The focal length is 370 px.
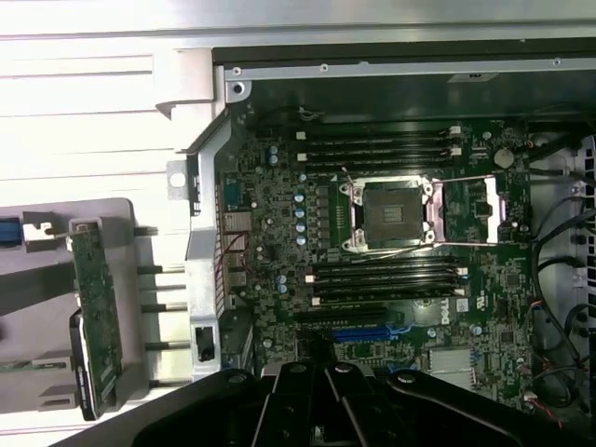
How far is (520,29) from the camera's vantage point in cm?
36.5

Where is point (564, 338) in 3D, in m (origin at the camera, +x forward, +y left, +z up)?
(0.349, -0.258, -0.107)

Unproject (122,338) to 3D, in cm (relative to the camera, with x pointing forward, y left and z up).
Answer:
(37.1, 17.8, -11.3)

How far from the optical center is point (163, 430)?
7.9 cm

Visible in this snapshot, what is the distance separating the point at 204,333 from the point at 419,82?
7.98 inches

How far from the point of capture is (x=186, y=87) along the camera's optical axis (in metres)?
0.204

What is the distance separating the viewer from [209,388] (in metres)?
0.094

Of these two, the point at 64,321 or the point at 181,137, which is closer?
the point at 181,137

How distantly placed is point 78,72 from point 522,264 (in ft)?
1.603

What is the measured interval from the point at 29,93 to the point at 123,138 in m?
0.104

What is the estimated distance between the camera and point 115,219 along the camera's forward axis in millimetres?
366

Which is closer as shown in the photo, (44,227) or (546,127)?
(44,227)

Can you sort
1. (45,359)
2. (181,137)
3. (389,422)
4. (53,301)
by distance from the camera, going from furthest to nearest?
1. (53,301)
2. (45,359)
3. (181,137)
4. (389,422)

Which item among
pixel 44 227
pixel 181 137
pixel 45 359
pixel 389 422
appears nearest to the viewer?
pixel 389 422

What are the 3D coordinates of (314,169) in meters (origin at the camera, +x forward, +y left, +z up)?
(0.355, -0.016, 0.056)

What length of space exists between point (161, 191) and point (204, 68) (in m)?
0.197

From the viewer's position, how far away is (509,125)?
0.361 m

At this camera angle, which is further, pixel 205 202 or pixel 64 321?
pixel 64 321

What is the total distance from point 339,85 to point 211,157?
0.298ft

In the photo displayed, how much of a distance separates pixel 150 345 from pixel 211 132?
260 millimetres

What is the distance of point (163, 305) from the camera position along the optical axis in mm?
377

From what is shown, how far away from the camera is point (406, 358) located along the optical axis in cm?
36.6

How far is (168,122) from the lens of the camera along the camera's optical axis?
0.370m
